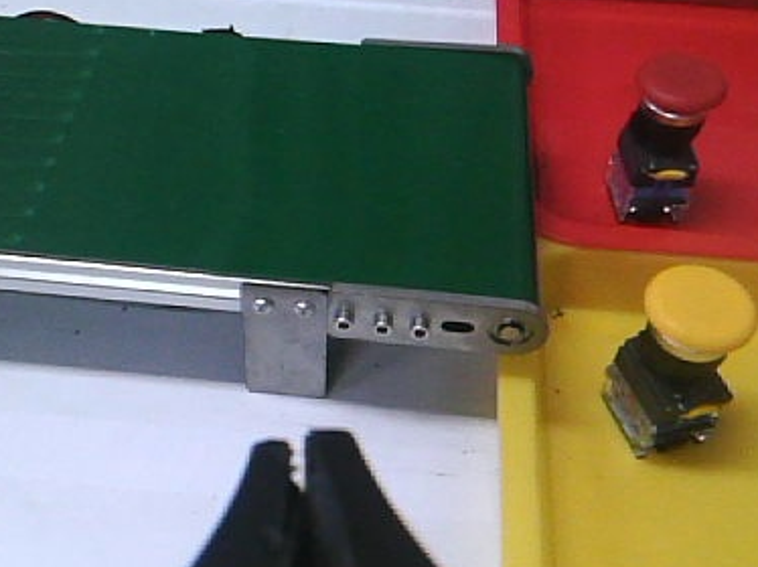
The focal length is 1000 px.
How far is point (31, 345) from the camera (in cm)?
43.7
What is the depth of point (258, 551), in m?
0.09
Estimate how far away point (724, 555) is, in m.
0.37
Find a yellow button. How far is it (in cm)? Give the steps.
Position in the image: (698, 306)
Edges: (654, 333), (745, 287)
Apparent span = √((745 − 654)² + (333 − 287)²) = 102 px
Actual span ≈ 3.7 cm
Depth = focal length × actual span ÷ apparent span = 1000 × 3.7 ÷ 102 = 36.3 cm
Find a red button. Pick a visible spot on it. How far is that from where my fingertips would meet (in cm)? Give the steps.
Where the fingertips would meet: pixel (319, 515), depth ≈ 11.7 cm
Red button: pixel (686, 84), depth ≈ 43.1 cm
Forward = object depth − fingertip depth = 43.1 − 11.7 = 31.4 cm
Right of the fingertips ≈ 16.5 cm
Down from the fingertips ≈ -10.0 cm
Distance = √(forward² + right² + down²) = √(31.4² + 16.5² + (-10.0)²) = 36.9 cm
